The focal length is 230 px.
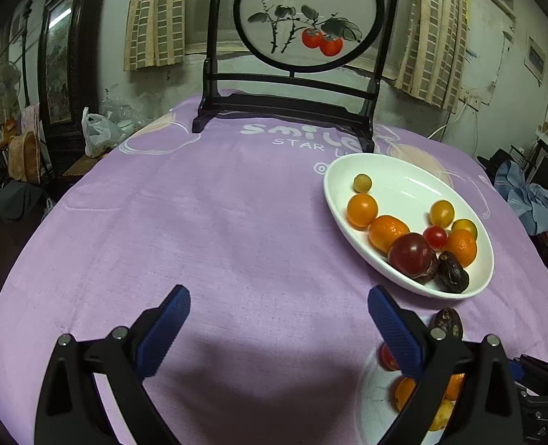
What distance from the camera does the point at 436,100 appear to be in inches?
27.09

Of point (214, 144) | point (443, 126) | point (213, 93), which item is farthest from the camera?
point (443, 126)

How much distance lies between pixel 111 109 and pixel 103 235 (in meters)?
1.334

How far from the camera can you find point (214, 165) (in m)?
0.304

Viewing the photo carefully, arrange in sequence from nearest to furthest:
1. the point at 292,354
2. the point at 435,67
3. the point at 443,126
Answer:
the point at 292,354 → the point at 435,67 → the point at 443,126

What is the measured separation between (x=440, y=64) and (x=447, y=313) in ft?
3.253

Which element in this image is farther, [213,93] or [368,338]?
[213,93]

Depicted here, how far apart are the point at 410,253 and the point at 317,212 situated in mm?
126

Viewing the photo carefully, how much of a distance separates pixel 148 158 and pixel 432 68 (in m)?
1.012

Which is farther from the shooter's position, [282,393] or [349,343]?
[349,343]

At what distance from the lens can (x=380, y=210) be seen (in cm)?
26.8

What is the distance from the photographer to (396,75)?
2.544 feet

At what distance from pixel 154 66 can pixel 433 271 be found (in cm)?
119.1

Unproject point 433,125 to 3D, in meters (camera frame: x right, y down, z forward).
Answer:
(0.843, -0.518, 0.896)

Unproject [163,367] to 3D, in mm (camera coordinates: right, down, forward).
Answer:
(-80, 103, 123)

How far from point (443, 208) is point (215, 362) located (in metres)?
0.306

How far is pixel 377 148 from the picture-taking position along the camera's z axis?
1.374 feet

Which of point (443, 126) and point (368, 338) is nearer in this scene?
point (368, 338)

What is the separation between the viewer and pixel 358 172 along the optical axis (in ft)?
1.008

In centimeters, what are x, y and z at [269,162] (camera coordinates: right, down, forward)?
(-0.7, -8.7, 32.1)

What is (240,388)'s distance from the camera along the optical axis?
12.2cm

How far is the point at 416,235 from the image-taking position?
160mm

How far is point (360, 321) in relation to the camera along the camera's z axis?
166 millimetres
